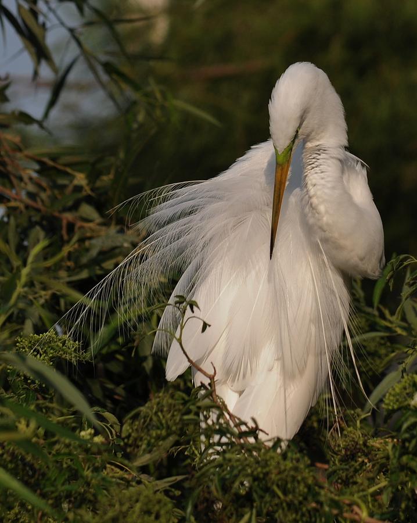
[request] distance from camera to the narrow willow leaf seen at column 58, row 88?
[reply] 47.8 in from the camera.
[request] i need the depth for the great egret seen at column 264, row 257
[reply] About 38.9 in from the camera.
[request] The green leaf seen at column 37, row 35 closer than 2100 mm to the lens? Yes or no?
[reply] Yes.
